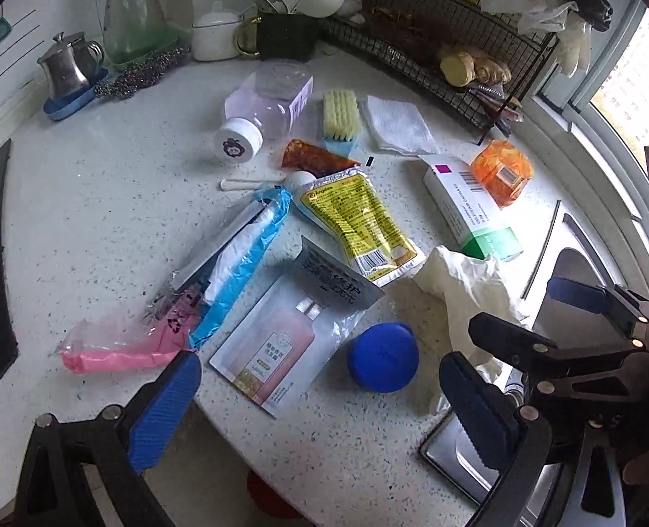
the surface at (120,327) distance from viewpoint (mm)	159
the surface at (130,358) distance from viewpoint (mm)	115
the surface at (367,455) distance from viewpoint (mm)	152
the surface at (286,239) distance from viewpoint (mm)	209
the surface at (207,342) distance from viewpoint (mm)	169
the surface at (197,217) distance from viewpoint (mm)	205
